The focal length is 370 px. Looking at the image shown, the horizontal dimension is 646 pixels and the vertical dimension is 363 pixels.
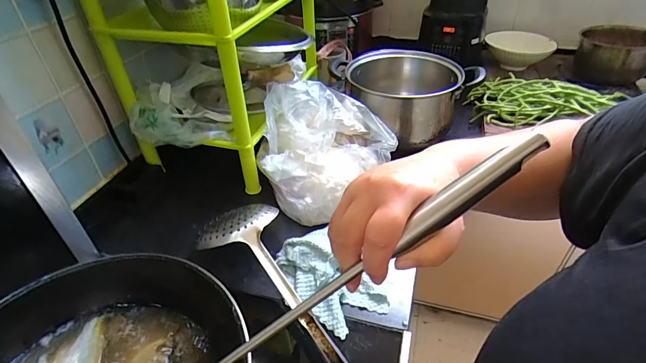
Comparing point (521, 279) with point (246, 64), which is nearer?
point (246, 64)

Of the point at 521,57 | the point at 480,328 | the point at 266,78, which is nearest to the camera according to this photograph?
the point at 266,78

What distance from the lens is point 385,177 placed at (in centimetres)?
25.3

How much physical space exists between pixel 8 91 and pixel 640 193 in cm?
73.7

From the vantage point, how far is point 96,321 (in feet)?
1.377

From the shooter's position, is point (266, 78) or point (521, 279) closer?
point (266, 78)

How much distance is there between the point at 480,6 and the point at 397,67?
326 millimetres

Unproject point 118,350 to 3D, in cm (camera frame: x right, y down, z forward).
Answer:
(-22.0, 18.1, 39.6)

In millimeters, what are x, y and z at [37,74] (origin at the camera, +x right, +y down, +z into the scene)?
(-443, -166, 575)

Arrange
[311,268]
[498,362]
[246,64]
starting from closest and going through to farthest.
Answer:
[498,362], [311,268], [246,64]

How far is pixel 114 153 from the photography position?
0.740 meters

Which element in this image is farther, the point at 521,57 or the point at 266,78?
the point at 521,57

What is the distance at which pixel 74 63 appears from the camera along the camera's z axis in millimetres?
619

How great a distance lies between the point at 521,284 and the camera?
4.327 feet

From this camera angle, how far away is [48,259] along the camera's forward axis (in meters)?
0.776

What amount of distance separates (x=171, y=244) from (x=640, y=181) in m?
0.673

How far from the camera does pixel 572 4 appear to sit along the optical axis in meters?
1.126

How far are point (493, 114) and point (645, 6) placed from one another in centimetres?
68.9

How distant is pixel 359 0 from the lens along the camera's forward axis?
1056mm

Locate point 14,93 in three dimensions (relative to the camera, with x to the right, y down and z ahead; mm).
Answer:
(-457, -130, 548)

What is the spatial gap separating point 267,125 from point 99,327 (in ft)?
1.318

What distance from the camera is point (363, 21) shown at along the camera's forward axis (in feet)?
3.649

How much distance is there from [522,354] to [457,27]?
1044 millimetres
